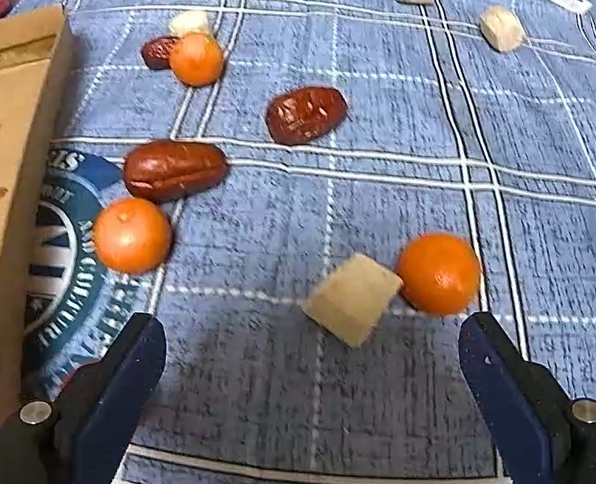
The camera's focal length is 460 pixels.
Relative to the camera, the orange at [439, 273] sits at a depth of 16.5 centimetres.
The wrinkled date at [305, 113] lies at roughly 21.9 centimetres from the camera.
The smooth red date at [175, 169] is more remote from the camera than the tan chunk at [353, 297] by 4.2 centimetres.
The spot at [513, 49] has a depth from the camera of 28.9 centimetres.
The camera's distance to the spot at [513, 109] is greater than its distance to the spot at [265, 415] by 9.5 centimetres.
